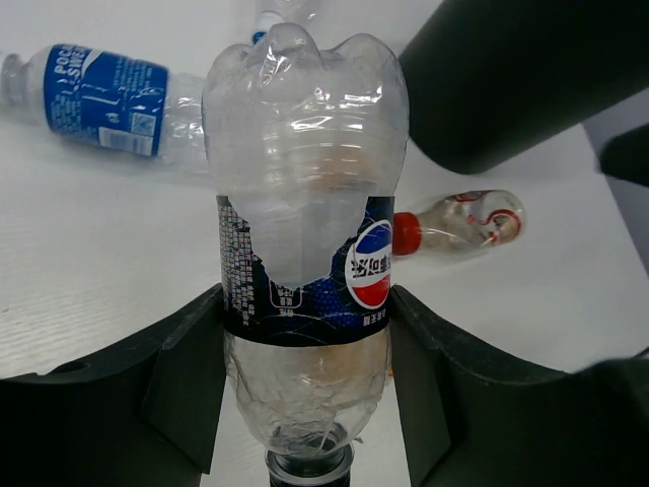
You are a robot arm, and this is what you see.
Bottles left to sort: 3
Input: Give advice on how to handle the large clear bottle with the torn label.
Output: Grip it gently, since the thin plastic can crumple under too much pressure.
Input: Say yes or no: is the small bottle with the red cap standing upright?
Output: no
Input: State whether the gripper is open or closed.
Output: closed around a bottle
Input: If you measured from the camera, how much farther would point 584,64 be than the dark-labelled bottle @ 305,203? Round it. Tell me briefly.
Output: 8 inches more distance.
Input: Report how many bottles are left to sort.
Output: 3 bottles
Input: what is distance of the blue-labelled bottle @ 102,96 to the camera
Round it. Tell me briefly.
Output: About 10 inches from the camera.
